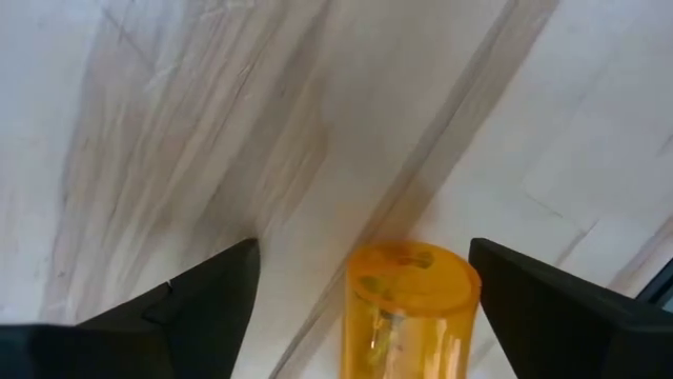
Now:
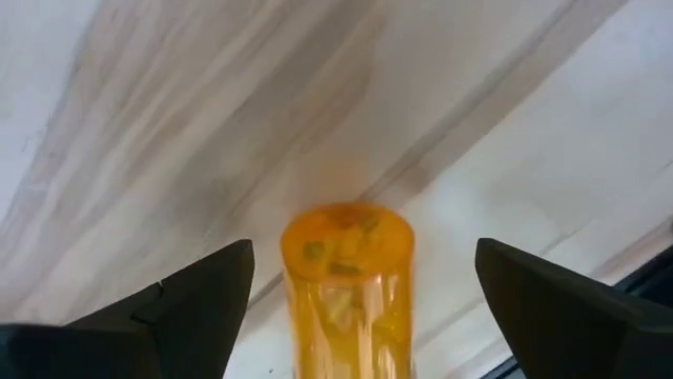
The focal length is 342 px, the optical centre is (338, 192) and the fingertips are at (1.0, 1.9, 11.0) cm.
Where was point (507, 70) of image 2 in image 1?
[464, 87]
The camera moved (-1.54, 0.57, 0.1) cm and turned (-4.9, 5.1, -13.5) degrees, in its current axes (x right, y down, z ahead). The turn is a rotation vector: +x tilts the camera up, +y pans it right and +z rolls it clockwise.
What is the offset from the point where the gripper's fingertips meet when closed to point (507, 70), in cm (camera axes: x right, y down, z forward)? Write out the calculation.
Match in image 1: (464, 87)
Lens distortion: small
Corrected for the turn = (464, 87) rotated by (4.9, -5.1, 13.5) degrees = (458, 87)
Disparity in x = 458 - 507 = -49 px
Pixels from centre = 458 - 338 = 120 px
Depth = (focal length · move right - pixels from centre · move ahead) / disparity = (342 · (-1.54) - 120 · 0.1) / (-49) = (-526.68 - 12) / (-49) = -538.68 / (-49) = 11.0 cm
Right of the camera = (x - centre x) · depth / focal length = (507 - 338) · 11.0 / 342 = 5.4 cm
Down from the camera = (y - centre y) · depth / focal length = (70 - 192) · 11.0 / 342 = -3.9 cm
Offset = (right, down, depth) - fingertips = (5.4, -3.9, 11.0) - (1.0, 1.9, 11.0) = (4.4, -5.8, 0.0) cm
Would the fingertips close on that exact spot? no
